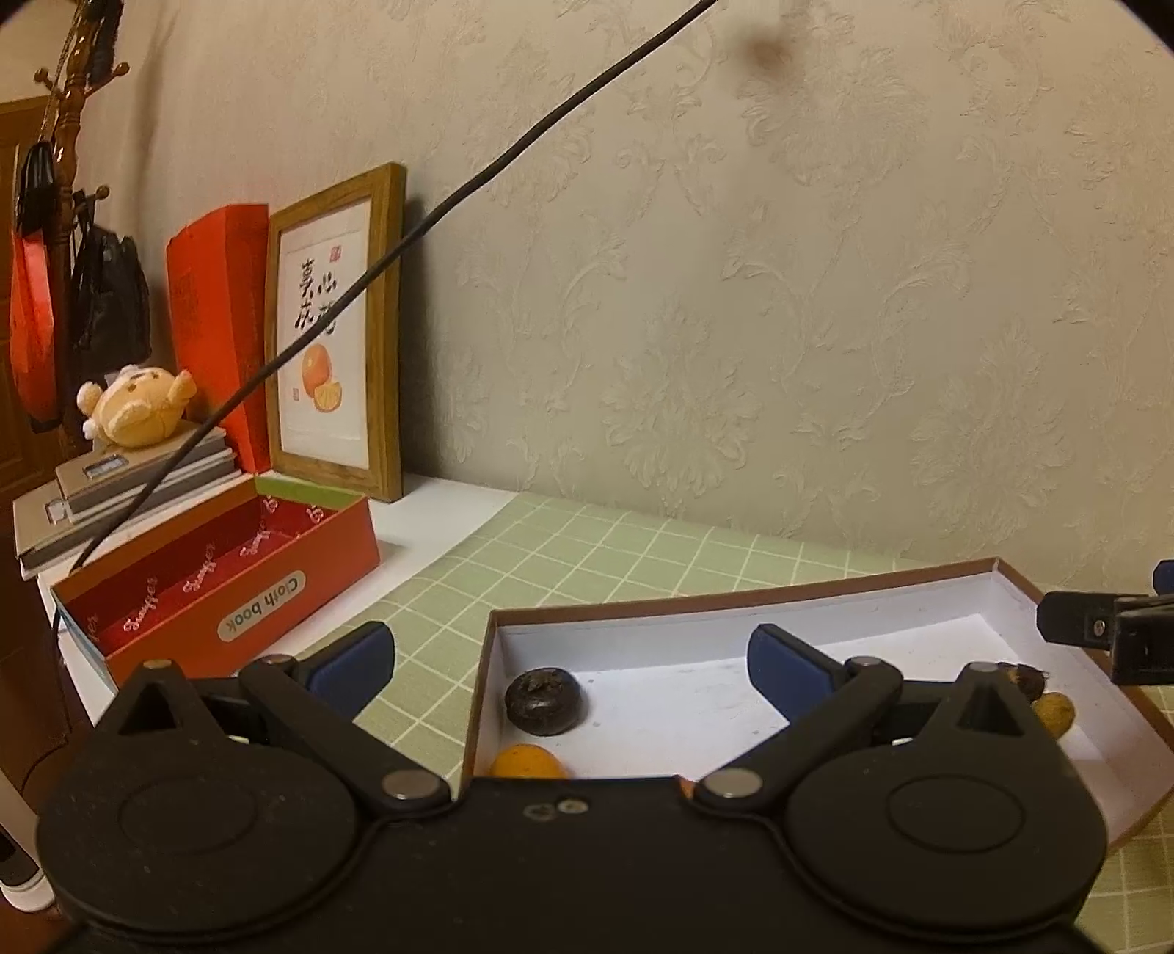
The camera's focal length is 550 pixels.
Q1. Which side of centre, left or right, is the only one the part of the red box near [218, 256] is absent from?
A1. right

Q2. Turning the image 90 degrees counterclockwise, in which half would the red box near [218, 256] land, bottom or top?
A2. bottom

